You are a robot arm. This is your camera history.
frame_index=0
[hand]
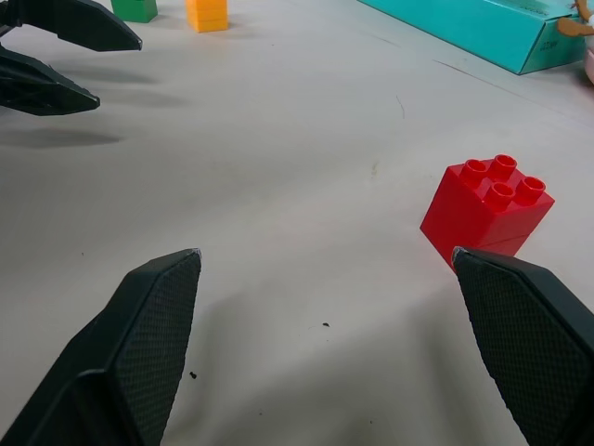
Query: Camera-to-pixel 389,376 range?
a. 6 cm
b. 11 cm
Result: b
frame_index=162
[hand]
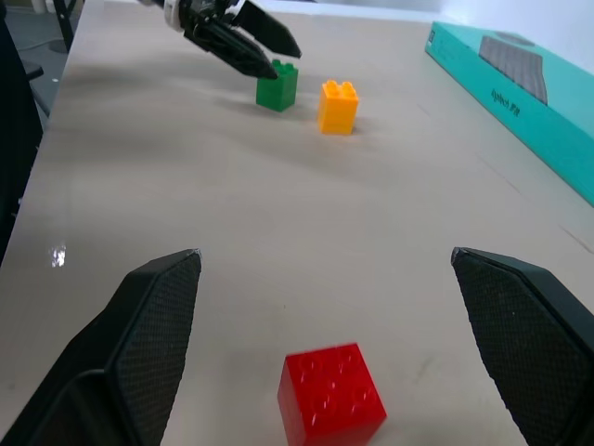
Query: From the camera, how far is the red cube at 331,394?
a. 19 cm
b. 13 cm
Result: b
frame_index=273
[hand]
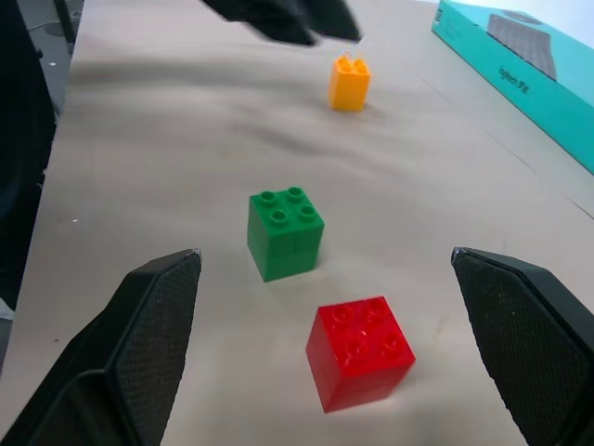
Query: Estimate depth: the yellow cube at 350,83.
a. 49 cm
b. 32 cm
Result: b
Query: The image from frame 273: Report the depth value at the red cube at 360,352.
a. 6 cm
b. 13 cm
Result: b
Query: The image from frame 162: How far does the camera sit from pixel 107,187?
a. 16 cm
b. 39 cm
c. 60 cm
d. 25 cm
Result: d
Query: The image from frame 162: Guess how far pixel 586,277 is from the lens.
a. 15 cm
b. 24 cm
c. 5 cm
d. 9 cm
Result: b
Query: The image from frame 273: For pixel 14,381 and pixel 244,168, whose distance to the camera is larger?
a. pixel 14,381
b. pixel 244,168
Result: b
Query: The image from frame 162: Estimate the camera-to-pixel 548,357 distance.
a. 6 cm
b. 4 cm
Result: a
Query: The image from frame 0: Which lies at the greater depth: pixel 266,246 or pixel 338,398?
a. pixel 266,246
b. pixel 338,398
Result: a
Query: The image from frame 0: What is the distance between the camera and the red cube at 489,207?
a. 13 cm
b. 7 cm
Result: a
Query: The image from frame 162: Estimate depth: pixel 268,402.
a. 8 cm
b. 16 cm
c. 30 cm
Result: b
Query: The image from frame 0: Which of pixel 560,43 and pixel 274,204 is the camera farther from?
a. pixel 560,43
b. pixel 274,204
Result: a
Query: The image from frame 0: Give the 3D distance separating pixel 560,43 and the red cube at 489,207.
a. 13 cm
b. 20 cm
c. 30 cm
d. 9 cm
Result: c
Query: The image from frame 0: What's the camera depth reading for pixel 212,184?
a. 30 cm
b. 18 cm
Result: b
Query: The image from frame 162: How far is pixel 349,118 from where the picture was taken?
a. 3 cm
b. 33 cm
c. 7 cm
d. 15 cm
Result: b
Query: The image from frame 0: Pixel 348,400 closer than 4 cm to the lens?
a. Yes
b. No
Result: b
